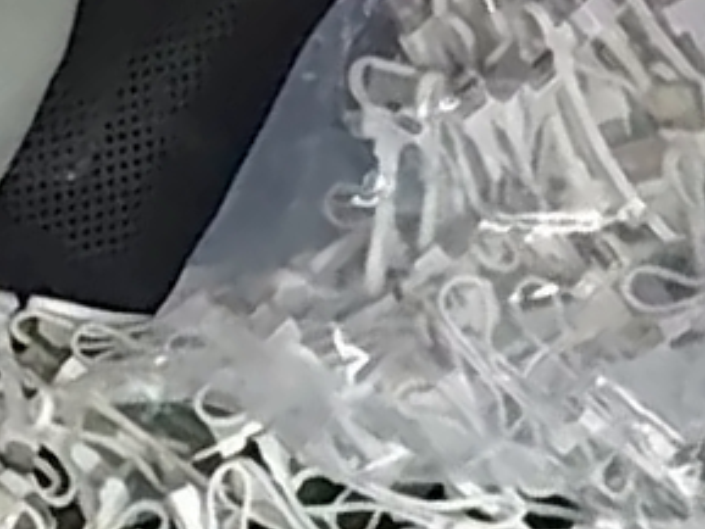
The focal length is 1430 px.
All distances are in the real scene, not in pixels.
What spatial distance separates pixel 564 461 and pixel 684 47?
0.117m

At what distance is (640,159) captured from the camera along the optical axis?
0.393 m

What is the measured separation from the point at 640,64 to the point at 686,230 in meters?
0.047

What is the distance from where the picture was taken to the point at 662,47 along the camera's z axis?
1.269 ft

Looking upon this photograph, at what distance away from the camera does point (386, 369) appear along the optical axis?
1.302 ft

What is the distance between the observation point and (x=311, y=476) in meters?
0.404

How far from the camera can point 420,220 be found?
0.399m

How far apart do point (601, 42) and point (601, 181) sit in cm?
3.8

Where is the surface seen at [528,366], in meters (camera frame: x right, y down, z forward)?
(0.048, 0.028, 0.396)

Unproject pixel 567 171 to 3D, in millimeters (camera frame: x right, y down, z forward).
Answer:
(59, -26, 395)

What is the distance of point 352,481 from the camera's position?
400 millimetres

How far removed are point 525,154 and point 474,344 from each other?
5.4 cm

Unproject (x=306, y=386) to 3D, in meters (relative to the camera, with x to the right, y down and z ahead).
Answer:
(-0.013, 0.034, 0.404)

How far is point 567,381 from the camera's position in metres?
0.394

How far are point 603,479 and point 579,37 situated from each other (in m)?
0.120

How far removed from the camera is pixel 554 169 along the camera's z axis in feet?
1.301

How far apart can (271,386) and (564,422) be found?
0.270ft

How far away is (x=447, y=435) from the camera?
0.393 metres
